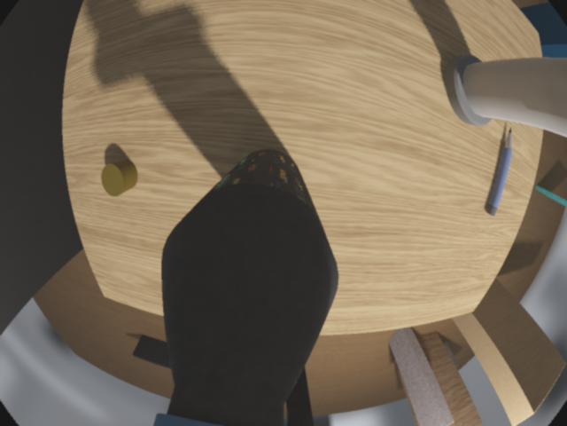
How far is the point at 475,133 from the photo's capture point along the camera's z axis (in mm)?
178

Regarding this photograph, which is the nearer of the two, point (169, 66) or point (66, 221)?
point (169, 66)

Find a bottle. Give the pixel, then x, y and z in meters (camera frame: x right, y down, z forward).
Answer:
(244,295), at (-0.008, 0.018, 0.042)

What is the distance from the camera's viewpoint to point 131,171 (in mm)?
186

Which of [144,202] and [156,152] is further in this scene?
[144,202]

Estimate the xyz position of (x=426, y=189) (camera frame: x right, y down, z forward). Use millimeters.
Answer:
(169, -28, 209)

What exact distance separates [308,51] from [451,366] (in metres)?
2.459

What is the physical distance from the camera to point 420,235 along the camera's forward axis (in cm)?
23.4

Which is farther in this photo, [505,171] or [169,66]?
[505,171]

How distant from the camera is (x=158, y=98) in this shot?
0.548 feet

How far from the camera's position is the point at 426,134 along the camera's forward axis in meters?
0.184

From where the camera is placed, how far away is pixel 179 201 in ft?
0.695

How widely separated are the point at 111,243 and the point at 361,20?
16.37 inches

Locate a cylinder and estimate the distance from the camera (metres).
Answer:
(119,177), 0.170 metres

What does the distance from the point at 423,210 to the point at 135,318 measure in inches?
85.80

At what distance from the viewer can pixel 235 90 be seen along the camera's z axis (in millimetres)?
169

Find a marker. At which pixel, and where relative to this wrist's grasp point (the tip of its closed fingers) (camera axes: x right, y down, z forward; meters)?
(500,176), offset (0.322, -0.109, 0.068)

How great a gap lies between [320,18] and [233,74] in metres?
0.103

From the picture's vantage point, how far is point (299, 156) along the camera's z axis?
0.643 feet

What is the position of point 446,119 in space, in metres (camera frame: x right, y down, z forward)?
(0.189, -0.108, 0.175)
